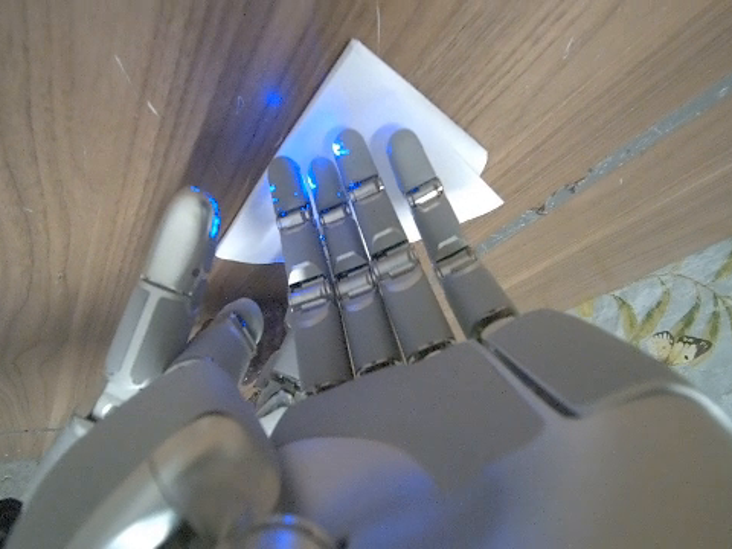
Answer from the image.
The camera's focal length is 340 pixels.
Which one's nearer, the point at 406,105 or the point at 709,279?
the point at 406,105
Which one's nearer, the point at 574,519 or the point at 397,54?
the point at 574,519
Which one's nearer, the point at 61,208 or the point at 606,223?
the point at 61,208
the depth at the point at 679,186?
0.233m
